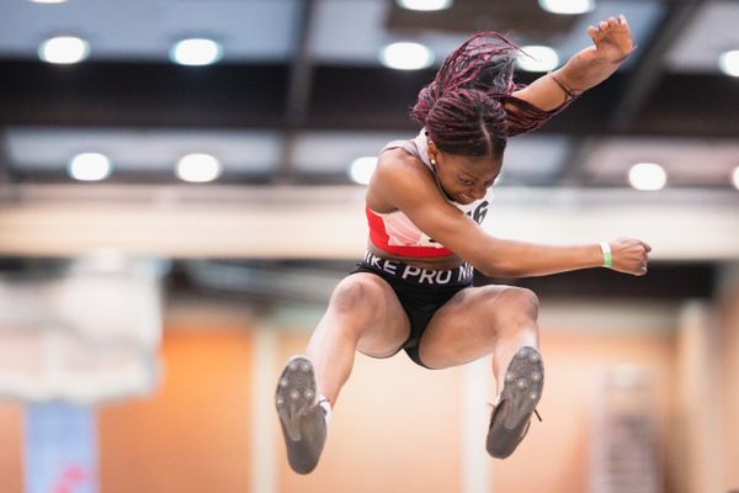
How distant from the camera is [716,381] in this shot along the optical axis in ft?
56.3

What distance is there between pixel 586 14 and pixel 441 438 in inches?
265

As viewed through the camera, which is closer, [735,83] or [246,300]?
[735,83]

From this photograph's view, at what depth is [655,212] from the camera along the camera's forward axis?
14787 millimetres

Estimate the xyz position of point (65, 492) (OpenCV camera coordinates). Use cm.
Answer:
(-215, 174, 1583)

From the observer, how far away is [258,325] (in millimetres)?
17843

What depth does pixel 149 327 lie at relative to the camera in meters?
16.0

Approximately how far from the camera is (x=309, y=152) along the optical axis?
1412 centimetres

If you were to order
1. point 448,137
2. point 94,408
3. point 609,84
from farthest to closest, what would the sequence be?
point 94,408, point 609,84, point 448,137

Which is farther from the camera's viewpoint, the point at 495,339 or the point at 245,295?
the point at 245,295

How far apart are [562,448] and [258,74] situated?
558 centimetres

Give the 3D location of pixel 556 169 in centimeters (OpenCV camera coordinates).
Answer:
(121, -50, 1449)

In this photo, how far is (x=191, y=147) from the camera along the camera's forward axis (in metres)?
13.8

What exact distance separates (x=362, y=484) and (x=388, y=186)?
12.4m

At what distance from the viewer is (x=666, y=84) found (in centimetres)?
1321

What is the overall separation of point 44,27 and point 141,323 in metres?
4.45

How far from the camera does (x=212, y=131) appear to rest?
13155mm

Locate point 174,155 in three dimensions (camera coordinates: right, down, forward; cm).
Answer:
(-122, -57, 1405)

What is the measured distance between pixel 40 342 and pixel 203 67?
11.5 ft

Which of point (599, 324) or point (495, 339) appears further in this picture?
point (599, 324)

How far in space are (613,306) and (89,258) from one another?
5278mm

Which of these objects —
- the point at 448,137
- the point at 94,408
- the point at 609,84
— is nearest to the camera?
the point at 448,137

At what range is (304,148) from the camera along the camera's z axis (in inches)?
551
